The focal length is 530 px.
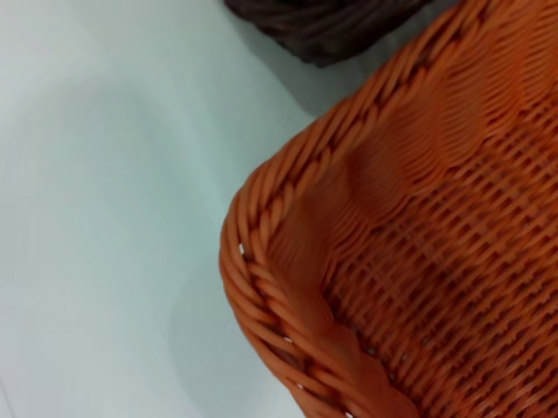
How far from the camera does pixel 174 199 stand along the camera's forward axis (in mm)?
246

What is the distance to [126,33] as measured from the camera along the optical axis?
26.1 cm

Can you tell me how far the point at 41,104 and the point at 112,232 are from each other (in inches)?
2.81

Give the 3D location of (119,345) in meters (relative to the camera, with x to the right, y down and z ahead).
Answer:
(-0.072, 0.059, 0.232)

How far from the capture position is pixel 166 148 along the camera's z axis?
0.823ft

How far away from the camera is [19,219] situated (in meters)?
0.240

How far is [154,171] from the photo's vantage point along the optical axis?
0.248 meters

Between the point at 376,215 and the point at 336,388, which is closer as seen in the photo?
the point at 336,388

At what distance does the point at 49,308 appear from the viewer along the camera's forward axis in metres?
0.233

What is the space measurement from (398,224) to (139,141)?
0.126m

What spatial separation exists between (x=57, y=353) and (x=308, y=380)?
0.453 ft

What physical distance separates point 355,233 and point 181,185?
3.33 inches

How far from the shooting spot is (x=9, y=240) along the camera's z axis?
23.8 cm

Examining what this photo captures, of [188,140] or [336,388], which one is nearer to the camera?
[336,388]

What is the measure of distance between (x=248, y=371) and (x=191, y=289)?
4.4 centimetres

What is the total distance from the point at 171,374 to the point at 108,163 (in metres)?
0.101

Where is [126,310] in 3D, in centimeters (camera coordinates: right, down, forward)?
(-7.0, 4.4, 23.5)

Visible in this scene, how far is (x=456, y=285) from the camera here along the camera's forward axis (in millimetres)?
227

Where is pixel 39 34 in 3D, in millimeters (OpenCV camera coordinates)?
(-119, -85, 258)

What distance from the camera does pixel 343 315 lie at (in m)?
0.223
